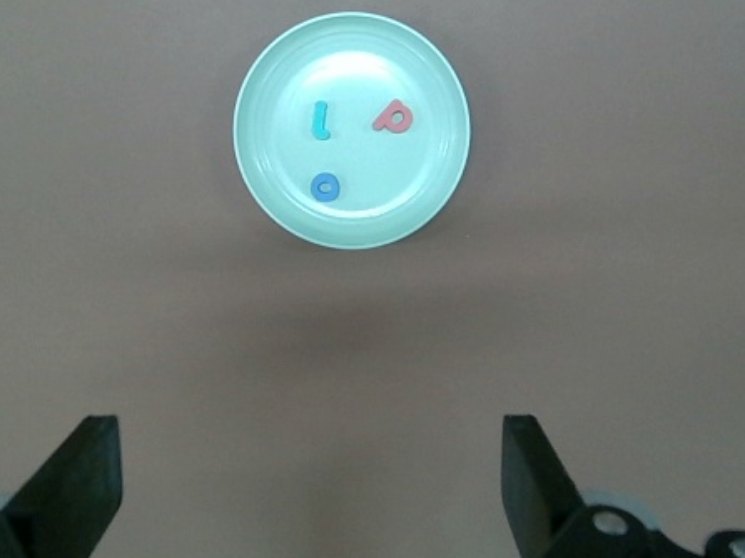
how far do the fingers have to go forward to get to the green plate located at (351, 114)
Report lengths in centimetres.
40.3 cm.
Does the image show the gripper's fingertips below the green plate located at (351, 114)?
Yes.
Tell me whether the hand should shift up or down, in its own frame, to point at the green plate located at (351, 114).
Up.
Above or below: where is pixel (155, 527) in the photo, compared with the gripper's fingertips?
Below.
